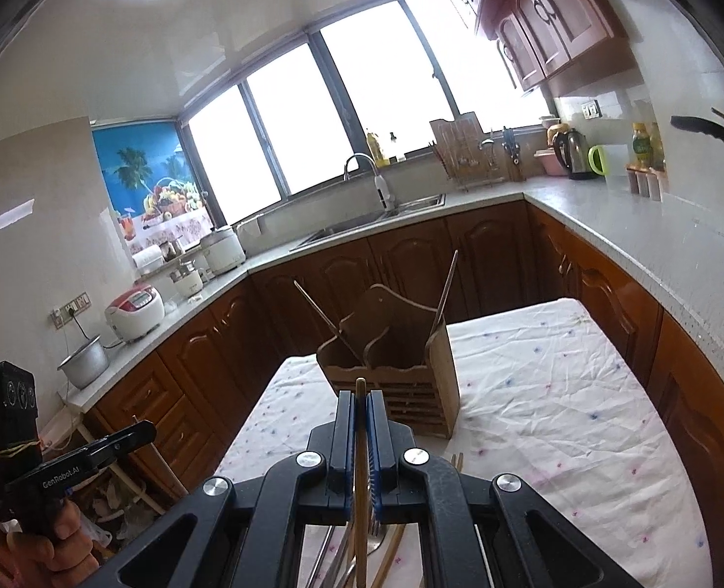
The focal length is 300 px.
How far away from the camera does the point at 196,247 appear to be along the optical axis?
1810 millimetres

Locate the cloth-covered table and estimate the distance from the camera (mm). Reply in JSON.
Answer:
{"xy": [572, 402], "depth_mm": 291}

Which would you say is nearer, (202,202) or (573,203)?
(573,203)

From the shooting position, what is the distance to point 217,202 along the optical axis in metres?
2.230

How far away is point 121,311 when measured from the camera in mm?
1006

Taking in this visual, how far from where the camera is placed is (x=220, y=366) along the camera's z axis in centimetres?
127.9

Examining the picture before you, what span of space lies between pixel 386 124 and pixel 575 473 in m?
1.974

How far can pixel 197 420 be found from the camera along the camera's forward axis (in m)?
1.072

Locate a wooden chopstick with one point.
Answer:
(361,500)

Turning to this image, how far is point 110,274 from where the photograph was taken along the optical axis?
49.63 inches

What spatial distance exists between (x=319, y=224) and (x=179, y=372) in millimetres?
1271

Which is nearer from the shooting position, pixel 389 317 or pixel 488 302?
pixel 389 317

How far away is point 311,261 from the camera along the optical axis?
1.448 metres

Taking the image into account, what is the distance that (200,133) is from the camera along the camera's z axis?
202.0 cm

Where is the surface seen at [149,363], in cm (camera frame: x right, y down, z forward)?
(-82.3, 25.0, 94.0)

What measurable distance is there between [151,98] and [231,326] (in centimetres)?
180.3

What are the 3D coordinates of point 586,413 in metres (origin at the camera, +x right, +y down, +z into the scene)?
(0.269, 0.134, 0.265)

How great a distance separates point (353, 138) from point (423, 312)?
180.2 centimetres

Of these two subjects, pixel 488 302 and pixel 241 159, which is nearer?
pixel 488 302
